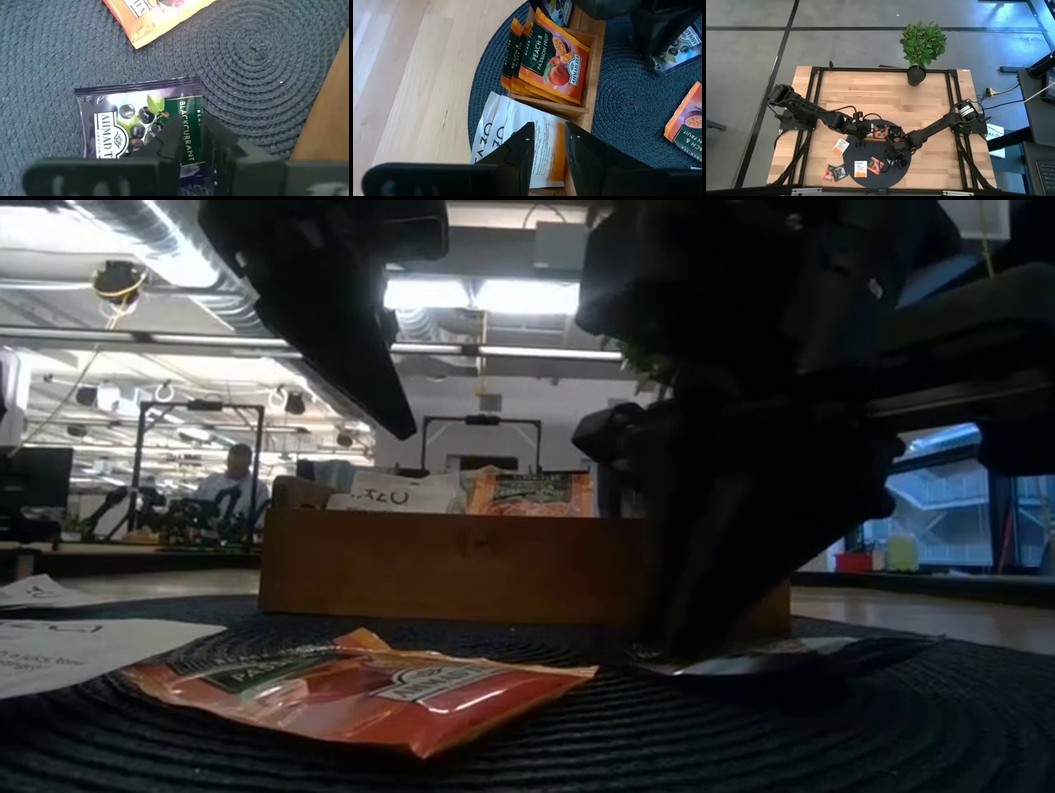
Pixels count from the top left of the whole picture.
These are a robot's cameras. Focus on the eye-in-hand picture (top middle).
the tray seen at (597, 70) camera distance:
162 mm
the tray seen at (597, 70) left/right of gripper:
right
